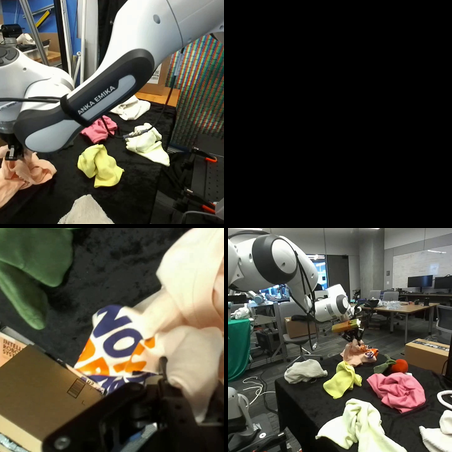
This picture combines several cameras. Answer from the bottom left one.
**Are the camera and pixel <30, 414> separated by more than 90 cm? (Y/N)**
N.

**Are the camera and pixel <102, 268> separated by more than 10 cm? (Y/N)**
Y.

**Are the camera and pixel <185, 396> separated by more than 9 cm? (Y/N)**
Y.

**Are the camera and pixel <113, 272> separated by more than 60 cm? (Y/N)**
N.

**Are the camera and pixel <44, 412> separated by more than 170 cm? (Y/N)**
N.

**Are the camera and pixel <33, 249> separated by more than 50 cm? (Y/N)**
N.

